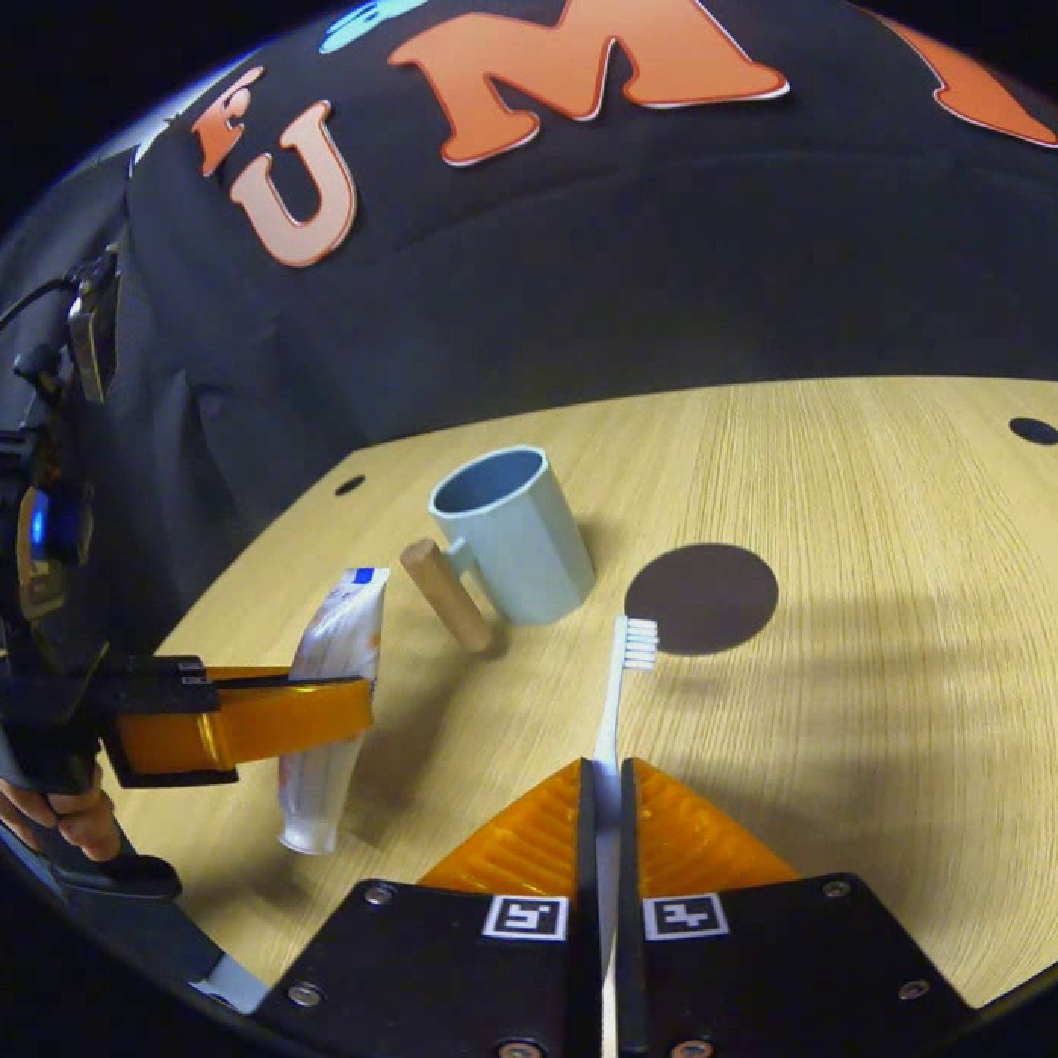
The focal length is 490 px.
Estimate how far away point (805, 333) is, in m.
0.422
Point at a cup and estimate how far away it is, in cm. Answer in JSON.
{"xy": [515, 532], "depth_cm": 25.5}
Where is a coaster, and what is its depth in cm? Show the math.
Location: (704, 598)
Opposite edges: (625, 600), (777, 600)
Span in the image = 777 - 625 = 152 px
True span: about 9.1 cm
Depth = focal length * true span / span in the image = 490 * 9.1 / 152 = 29.3 cm
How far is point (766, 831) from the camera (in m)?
0.165
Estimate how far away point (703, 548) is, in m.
0.315
